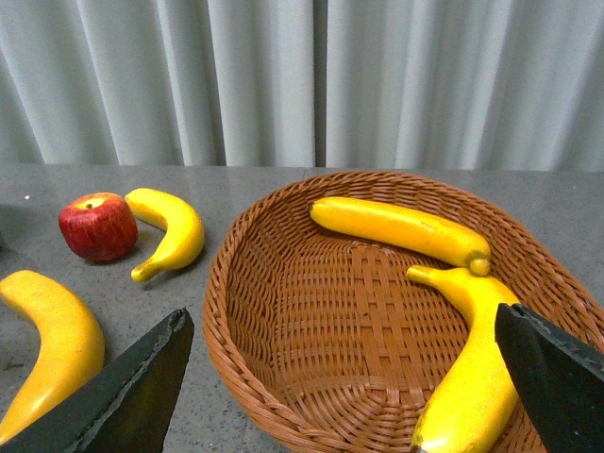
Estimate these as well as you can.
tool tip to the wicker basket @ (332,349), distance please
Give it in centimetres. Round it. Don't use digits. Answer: Nineteen centimetres
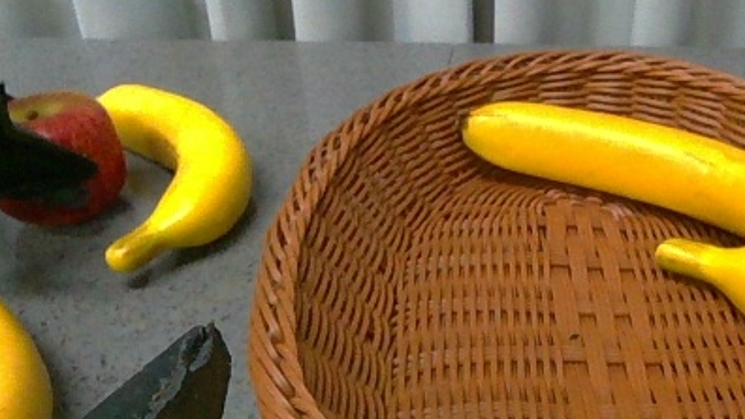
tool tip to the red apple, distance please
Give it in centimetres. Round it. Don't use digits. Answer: Thirty-four centimetres
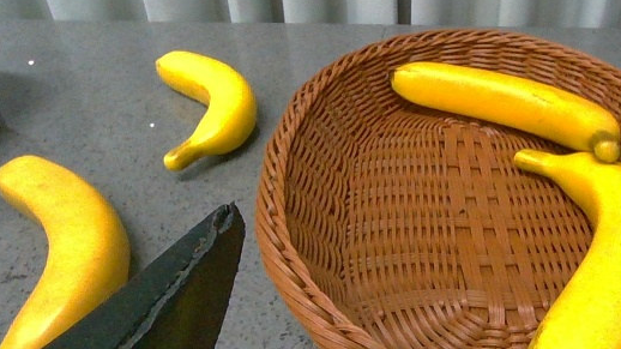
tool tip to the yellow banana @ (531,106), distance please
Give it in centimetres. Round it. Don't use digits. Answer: Twenty-seven centimetres
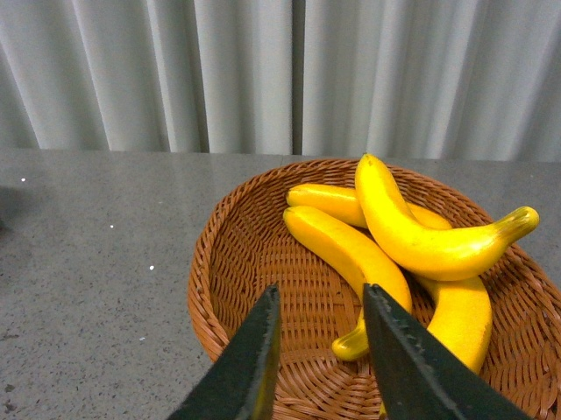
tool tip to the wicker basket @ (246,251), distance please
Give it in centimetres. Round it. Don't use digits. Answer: Twenty-four centimetres
